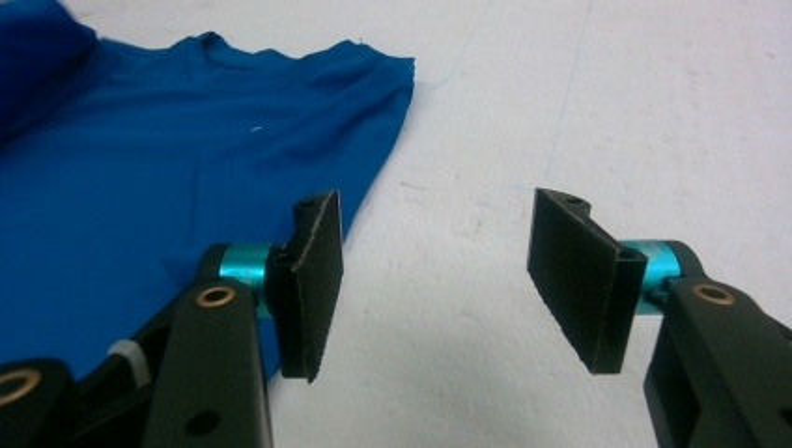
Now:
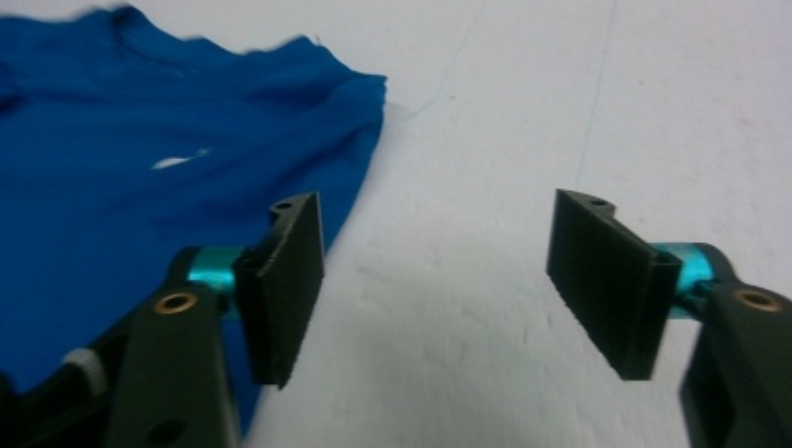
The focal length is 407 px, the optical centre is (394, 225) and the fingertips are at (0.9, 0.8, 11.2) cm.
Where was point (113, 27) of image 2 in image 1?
[202, 49]
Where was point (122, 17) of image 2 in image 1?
[208, 42]
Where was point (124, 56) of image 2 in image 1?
[211, 68]
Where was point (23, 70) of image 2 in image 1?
[138, 82]
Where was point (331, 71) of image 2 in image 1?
[371, 58]
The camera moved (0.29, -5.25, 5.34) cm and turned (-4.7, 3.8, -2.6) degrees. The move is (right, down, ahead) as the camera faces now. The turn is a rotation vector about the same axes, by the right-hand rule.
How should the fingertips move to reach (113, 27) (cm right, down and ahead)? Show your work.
In image 1: (202, 49)
Lens distortion: small
Corrected for the turn = (202, 49) rotated by (4.7, -3.8, 2.6) degrees = (169, -9)
Disparity in x = 169 - 113 = 56 px
Pixels from centre = 169 - 394 = -225 px
Depth = (focal length * move right - pixels from centre * move ahead) / disparity = (407 * 0.29 - (-225) * 5.34) / 56 = (118.03 - (-1201.5)) / 56 = 1319.53 / 56 = 23.6 cm
Right of the camera: about -16.5 cm
Down from the camera: about -11.6 cm
Offset = (right, down, depth) - fingertips = (-16.5, -11.6, 23.6) - (0.9, 0.8, 11.2) = (-17.4, -12.4, 12.4) cm
Between the fingers? no
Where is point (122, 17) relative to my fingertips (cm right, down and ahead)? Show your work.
In image 1: (208, 42)
Lens distortion: small
Corrected for the turn = (208, 42) rotated by (4.7, -3.8, 2.6) degrees = (175, -17)
Disparity in x = 175 - 122 = 53 px
Pixels from centre = 175 - 394 = -219 px
Depth = (focal length * move right - pixels from centre * move ahead) / disparity = (407 * 0.29 - (-219) * 5.34) / 53 = (118.03 - (-1169.46)) / 53 = 1287.49 / 53 = 24.3 cm
Right of the camera: about -16.4 cm
Down from the camera: about -12.6 cm
Offset = (right, down, depth) - fingertips = (-16.4, -12.6, 24.3) - (0.9, 0.8, 11.2) = (-17.3, -13.4, 13.1) cm
Between the fingers? no
